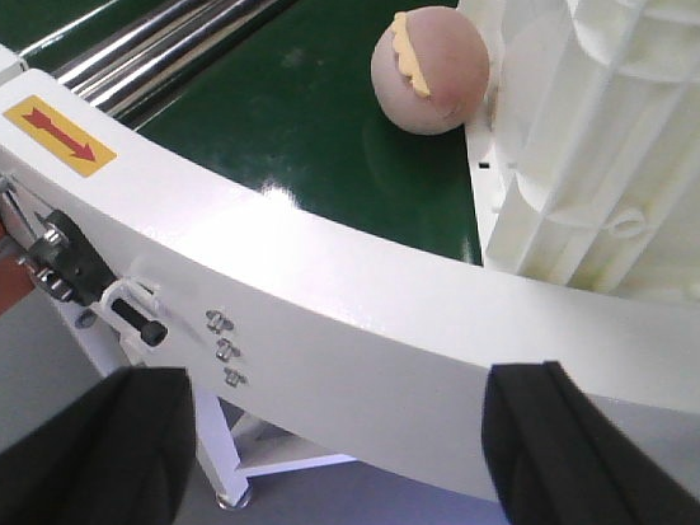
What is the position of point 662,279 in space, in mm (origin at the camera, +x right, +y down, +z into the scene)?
(177, 9, 362)

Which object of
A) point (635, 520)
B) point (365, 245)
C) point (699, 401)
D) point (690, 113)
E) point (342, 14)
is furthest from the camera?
point (342, 14)

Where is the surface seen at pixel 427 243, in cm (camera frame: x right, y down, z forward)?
(4.9, -1.2, 40.2)

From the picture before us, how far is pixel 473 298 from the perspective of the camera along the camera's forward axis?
0.333 m

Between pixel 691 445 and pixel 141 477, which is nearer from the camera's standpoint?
pixel 141 477

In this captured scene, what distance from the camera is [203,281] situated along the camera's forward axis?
365mm

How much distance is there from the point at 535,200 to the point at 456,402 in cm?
11.4

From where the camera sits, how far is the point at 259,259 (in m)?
0.349

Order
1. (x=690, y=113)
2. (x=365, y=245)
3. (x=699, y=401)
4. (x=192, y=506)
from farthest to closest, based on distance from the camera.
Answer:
1. (x=192, y=506)
2. (x=365, y=245)
3. (x=699, y=401)
4. (x=690, y=113)

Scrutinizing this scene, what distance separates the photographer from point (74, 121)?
1.345ft

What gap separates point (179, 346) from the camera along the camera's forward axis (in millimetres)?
469

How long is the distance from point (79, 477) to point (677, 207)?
0.990ft

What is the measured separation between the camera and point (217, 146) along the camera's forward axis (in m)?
0.452

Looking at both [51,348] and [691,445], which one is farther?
[51,348]

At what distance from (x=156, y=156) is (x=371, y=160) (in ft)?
0.474

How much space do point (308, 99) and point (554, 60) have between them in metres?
0.231

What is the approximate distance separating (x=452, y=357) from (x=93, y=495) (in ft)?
0.817

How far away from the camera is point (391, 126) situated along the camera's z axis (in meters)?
0.454

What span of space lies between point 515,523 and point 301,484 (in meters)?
1.134

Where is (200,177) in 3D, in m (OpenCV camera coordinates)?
(-0.092, -0.052, 0.383)

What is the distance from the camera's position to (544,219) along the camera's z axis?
0.318 metres

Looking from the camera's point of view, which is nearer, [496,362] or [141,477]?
[141,477]

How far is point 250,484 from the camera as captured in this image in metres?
1.161
